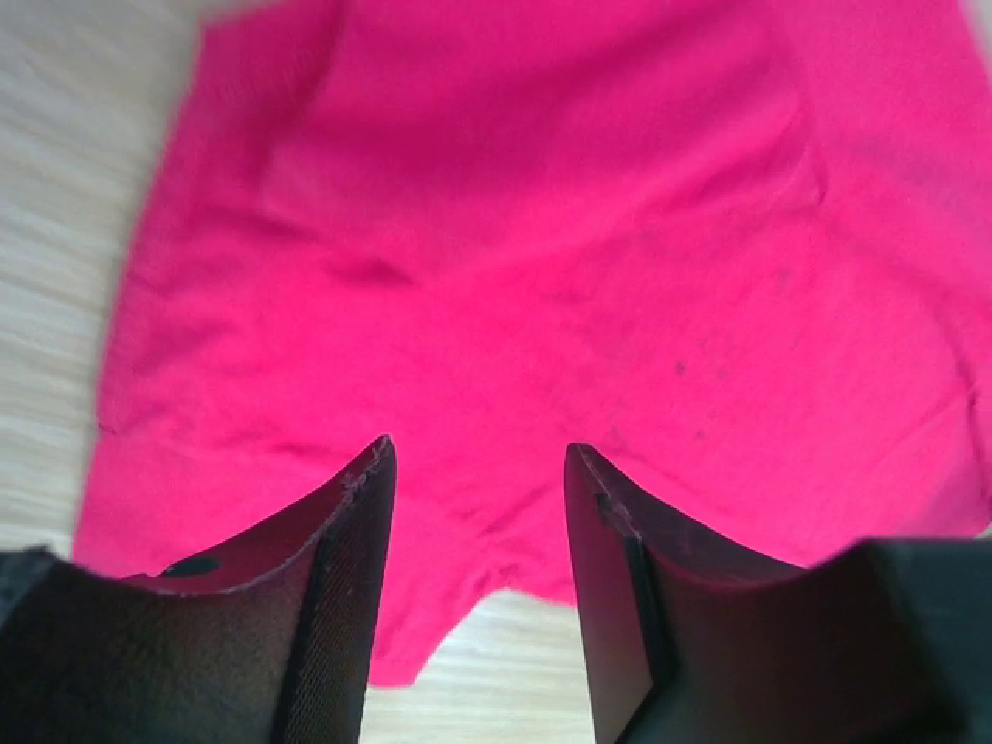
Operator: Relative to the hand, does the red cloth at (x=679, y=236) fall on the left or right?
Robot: Right
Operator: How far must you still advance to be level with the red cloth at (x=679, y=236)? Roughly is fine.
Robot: Roughly 5 in
